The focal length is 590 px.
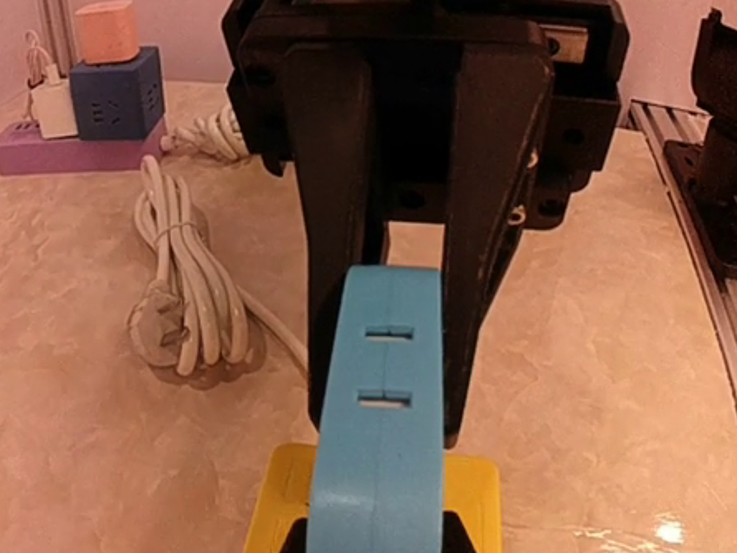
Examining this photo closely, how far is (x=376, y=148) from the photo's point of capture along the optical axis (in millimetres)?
121

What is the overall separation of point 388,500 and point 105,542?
0.631ft

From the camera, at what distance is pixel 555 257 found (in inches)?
14.22

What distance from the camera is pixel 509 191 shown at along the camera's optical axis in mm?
104

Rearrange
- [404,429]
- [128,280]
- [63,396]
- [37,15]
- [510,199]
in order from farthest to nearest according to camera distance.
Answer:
[37,15] → [128,280] → [63,396] → [510,199] → [404,429]

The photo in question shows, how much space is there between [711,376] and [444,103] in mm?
243

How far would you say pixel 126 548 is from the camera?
8.04 inches

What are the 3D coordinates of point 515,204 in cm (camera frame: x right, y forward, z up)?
(2.9, 11.3, 1.4)

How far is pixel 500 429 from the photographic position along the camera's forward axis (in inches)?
10.11

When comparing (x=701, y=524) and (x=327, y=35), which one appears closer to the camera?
(x=327, y=35)

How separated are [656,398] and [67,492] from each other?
28.3 centimetres

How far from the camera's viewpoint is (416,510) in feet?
0.23

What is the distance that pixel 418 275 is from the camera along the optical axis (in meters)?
0.10

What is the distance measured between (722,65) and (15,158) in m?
0.56

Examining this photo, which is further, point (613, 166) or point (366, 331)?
point (613, 166)

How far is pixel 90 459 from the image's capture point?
0.24 metres

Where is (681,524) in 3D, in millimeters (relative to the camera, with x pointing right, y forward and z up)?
(134, 212, -108)

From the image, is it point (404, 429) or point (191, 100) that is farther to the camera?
point (191, 100)

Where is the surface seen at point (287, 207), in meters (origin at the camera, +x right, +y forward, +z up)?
(-0.056, 0.401, 0.047)

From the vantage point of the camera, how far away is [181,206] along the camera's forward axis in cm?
34.8

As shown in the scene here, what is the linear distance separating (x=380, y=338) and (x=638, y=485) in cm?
20.0

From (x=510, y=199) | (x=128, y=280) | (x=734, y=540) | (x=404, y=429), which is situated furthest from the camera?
(x=128, y=280)
